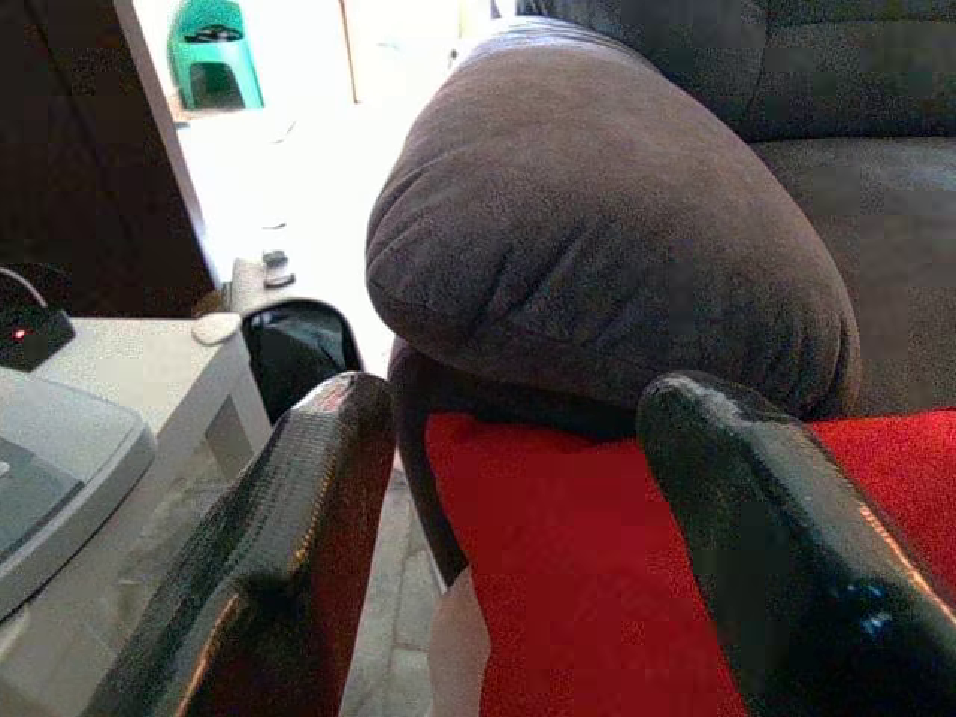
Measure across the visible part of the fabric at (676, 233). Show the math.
Actual size: about 22.6 cm
Endpoints: (392, 174), (834, 266)
Size in the image = sqrt((834 - 392)^2 + (266 - 174)^2) = 451 px
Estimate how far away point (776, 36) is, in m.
0.675
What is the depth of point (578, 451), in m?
0.303
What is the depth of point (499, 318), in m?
0.268
